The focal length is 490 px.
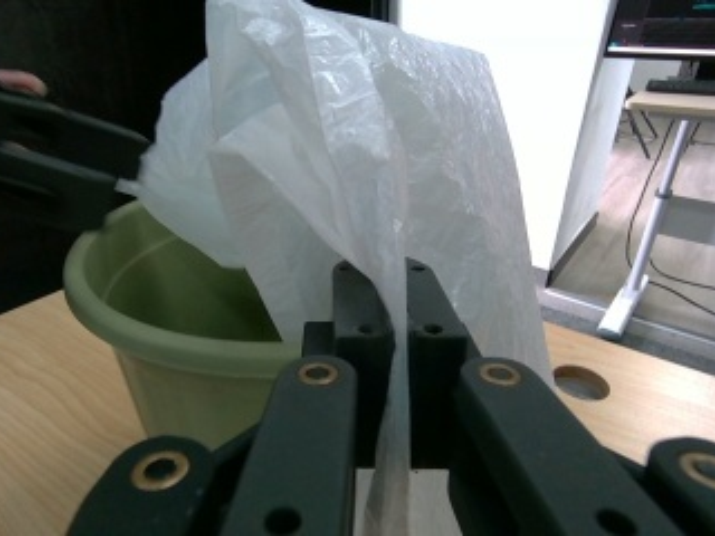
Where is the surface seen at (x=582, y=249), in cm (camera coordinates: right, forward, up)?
(98.1, 216.8, 8.3)

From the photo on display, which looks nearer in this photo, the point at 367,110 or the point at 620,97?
the point at 367,110

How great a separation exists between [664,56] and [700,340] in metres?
0.90

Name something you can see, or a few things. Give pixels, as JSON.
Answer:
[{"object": "bag film", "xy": [389, 144]}]

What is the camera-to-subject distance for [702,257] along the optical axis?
7.026 ft

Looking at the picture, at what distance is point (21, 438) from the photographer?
0.37 metres

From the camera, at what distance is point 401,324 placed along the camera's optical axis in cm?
8.2

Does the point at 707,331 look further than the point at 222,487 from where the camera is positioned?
Yes

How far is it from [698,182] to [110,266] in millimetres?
3576

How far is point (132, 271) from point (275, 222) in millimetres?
186

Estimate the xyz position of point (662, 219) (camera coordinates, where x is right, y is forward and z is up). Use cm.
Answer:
(103.7, 169.2, 16.4)

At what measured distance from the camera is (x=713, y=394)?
0.45m

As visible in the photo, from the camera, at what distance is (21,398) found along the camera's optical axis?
412 mm

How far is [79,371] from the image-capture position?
0.45 meters

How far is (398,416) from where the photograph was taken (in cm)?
7.8

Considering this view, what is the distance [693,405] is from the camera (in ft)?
1.43

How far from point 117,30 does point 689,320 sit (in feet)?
6.48

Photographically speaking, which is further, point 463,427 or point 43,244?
point 43,244
